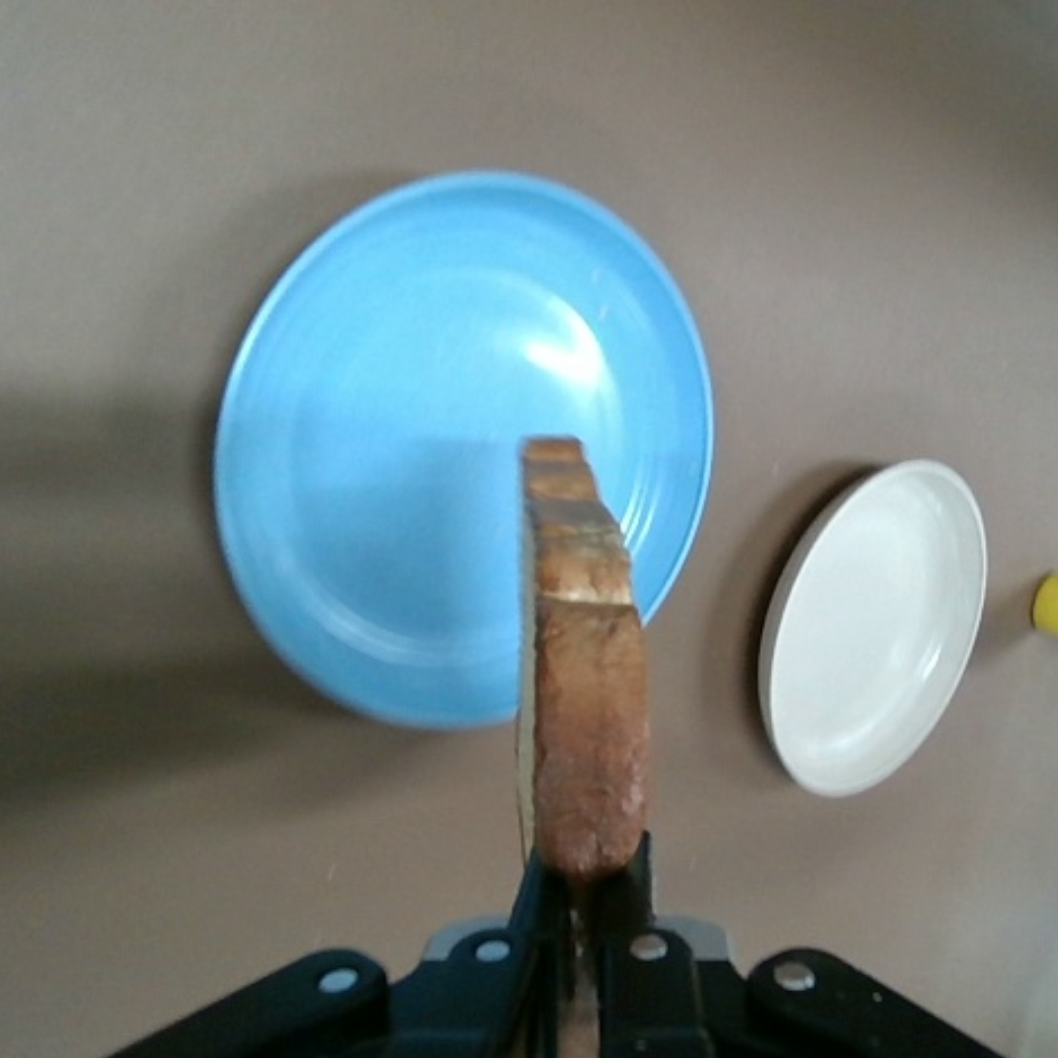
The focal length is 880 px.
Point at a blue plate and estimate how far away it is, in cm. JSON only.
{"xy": [474, 314], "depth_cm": 32.3}
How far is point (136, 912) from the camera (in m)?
0.30
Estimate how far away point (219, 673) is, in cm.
30.4
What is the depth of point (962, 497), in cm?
53.6
